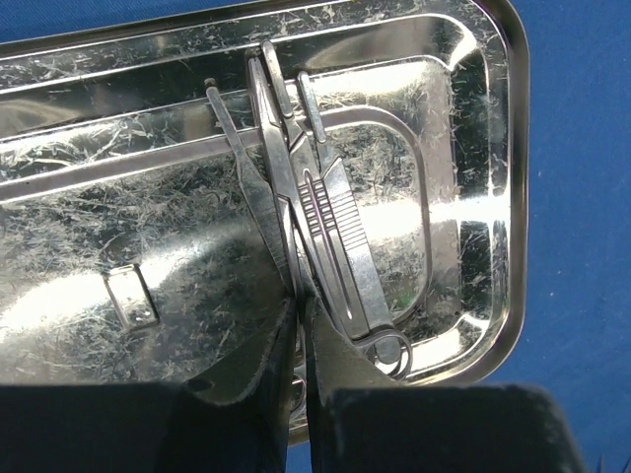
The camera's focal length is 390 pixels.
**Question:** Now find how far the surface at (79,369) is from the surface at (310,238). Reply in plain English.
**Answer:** Measured point to point, the surface at (310,238) and the surface at (79,369) are 98 mm apart.

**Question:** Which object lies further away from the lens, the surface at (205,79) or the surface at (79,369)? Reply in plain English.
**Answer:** Seen from the camera, of the surface at (205,79) and the surface at (79,369) the further one is the surface at (79,369).

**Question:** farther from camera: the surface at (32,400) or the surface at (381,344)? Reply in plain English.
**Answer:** Out of the surface at (32,400) and the surface at (381,344), the one further from the camera is the surface at (381,344).

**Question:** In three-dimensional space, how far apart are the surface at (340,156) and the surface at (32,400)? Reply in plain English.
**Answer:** The estimated distance from the surface at (32,400) to the surface at (340,156) is 117 mm.

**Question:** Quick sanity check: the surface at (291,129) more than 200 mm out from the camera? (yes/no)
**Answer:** No.

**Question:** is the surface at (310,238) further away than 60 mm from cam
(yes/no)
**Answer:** Yes.

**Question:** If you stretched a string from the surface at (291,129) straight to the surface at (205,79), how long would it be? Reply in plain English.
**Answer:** A straight line from the surface at (291,129) to the surface at (205,79) would be 31 mm long.

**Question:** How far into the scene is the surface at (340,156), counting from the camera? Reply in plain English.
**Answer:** From where the picture was taken, the surface at (340,156) is about 136 mm away.

